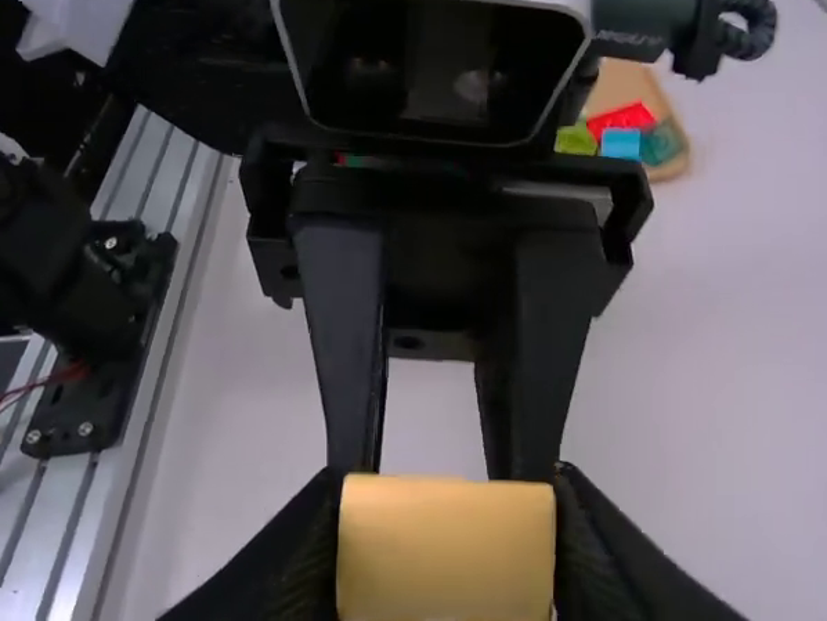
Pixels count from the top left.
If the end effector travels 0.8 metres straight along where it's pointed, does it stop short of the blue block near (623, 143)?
no
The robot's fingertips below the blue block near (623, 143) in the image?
yes
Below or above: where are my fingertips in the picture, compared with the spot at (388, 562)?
above
